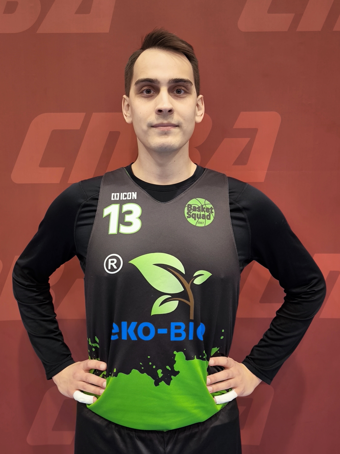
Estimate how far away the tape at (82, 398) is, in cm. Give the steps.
Edge pixels: (73, 394), (93, 401)
True size ≈ 5.7 cm
Size in pixels = √((93 - 73)² + (401 - 394)²) = 21 px
Focal length ≈ 340 px
Distance = focal length × true size / size in pixels = 340 × 5.7 / 21 = 92.3 cm
